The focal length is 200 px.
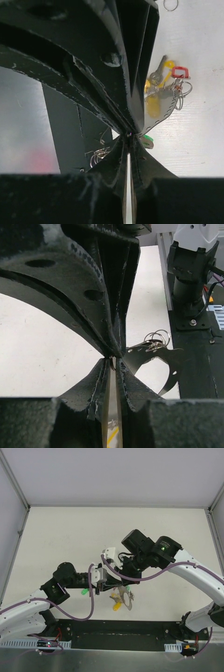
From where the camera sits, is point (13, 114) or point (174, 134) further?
point (13, 114)

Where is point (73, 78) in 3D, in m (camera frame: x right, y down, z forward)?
(-0.015, -0.014, 0.085)

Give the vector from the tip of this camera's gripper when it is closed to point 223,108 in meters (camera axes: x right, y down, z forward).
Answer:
(0.176, -0.026, 0.175)

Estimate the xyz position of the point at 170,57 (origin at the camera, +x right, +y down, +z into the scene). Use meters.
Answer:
(0.098, -0.091, 0.327)

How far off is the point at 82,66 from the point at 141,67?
2.14 inches

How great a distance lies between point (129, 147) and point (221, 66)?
0.273 m

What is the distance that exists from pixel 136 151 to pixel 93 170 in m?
0.029

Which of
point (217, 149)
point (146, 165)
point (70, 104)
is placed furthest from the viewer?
point (70, 104)

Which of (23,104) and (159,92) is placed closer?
(159,92)

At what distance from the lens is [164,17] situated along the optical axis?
0.314 m

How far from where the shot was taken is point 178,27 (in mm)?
312

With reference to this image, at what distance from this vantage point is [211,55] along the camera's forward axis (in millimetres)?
309

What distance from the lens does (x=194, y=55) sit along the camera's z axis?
0.316 meters

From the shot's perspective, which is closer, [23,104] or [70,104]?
[70,104]

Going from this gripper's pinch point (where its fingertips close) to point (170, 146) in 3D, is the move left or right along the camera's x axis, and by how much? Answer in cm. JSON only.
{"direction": "right", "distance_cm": 9.6}

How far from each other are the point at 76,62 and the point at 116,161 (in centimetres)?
4.6

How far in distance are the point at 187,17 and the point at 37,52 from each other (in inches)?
12.02

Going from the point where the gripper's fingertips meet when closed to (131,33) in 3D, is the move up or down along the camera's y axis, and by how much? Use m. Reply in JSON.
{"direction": "up", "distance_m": 0.058}

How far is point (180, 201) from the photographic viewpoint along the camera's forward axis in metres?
0.030

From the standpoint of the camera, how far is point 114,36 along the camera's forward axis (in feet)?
0.199

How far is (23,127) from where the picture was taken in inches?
17.45

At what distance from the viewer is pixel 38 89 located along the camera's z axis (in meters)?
0.408

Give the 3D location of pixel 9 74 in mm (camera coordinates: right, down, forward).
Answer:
(-202, -73, 417)

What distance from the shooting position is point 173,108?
347mm

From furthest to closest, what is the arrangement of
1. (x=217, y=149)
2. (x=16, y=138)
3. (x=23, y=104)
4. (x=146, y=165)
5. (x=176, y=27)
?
(x=16, y=138) → (x=23, y=104) → (x=217, y=149) → (x=176, y=27) → (x=146, y=165)

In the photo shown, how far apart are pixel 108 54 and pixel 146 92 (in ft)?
0.944

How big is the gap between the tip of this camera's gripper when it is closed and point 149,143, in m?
0.236
